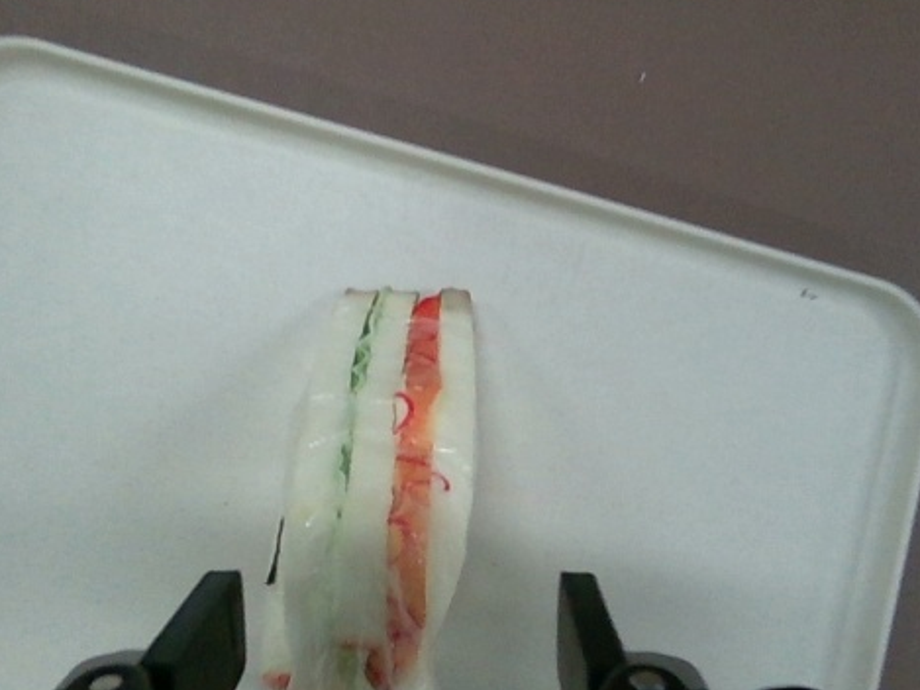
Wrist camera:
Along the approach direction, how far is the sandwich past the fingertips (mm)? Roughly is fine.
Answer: 31 millimeters
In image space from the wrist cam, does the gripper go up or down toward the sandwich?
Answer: up
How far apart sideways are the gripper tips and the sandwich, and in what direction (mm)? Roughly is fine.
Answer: 8 millimeters left
